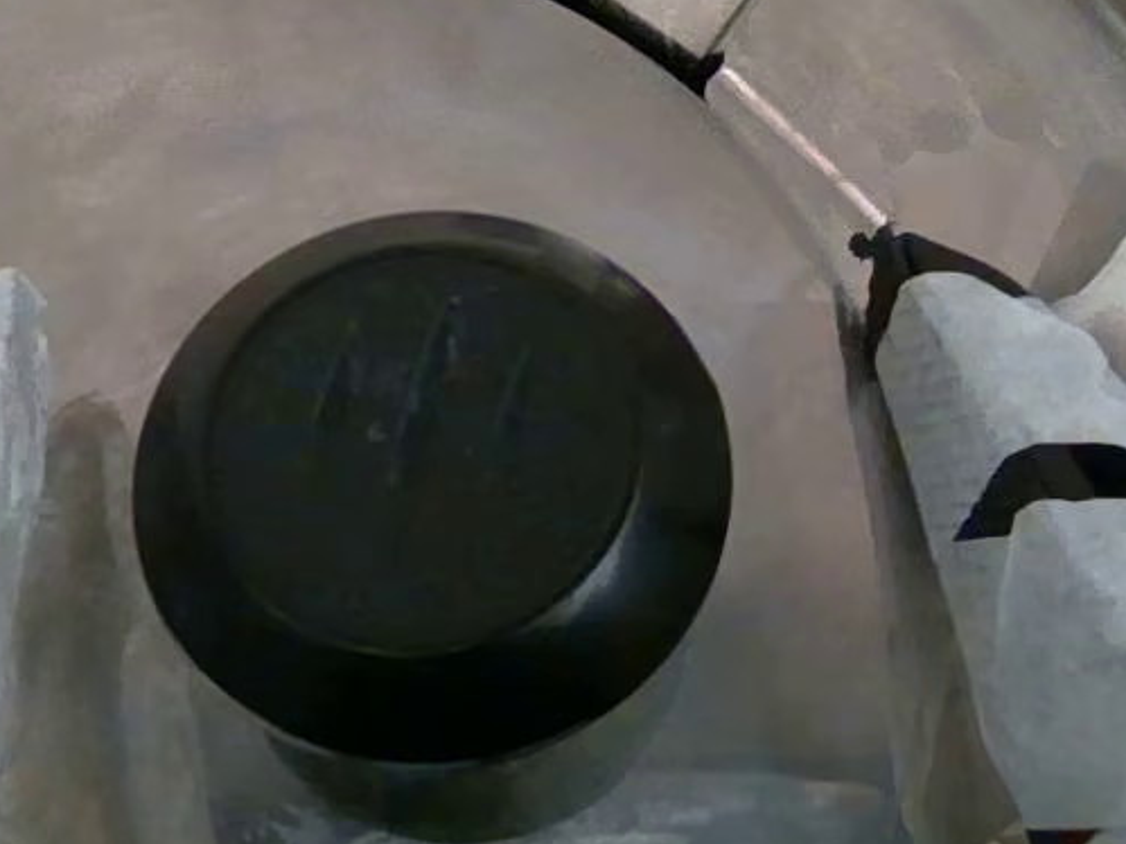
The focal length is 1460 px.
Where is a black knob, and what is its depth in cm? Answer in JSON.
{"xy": [434, 463], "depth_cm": 10.5}
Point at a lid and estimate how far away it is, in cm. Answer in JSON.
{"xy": [339, 75], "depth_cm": 15.6}
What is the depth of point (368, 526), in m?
0.104
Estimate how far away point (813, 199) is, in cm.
14.1
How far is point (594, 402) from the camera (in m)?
0.106
